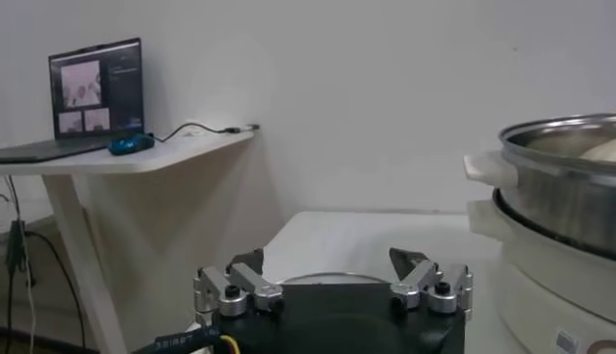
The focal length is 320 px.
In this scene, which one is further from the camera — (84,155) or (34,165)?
(84,155)

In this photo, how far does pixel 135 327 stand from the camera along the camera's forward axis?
1198 mm

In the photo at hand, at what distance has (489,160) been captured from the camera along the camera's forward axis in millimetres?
340

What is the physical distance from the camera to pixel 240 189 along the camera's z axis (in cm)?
85.3

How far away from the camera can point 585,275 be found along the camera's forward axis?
9.76 inches

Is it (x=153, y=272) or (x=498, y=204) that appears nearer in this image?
(x=498, y=204)

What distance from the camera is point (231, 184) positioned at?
85.8 centimetres

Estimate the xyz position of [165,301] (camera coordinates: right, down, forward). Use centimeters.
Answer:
(-50.8, 42.3, 109.3)

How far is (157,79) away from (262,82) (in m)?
0.32

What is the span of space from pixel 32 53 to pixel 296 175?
943mm

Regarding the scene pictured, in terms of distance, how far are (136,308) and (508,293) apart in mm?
1239

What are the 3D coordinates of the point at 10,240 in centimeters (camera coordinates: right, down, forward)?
(-92.3, 18.7, 96.1)

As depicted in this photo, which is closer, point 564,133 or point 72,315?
point 564,133

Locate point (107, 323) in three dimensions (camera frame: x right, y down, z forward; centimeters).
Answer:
(-61.1, 43.0, 93.8)

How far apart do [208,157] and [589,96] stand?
831 mm

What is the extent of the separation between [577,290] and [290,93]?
2.030 feet

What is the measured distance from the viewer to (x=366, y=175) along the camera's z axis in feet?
2.38

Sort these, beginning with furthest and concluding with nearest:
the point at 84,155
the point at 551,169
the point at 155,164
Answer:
the point at 84,155 → the point at 155,164 → the point at 551,169

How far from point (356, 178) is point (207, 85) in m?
0.44

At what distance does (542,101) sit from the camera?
57.4cm

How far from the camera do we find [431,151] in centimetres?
66.4

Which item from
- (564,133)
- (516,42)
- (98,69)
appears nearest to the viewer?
(564,133)

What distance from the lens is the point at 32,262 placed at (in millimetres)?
1215
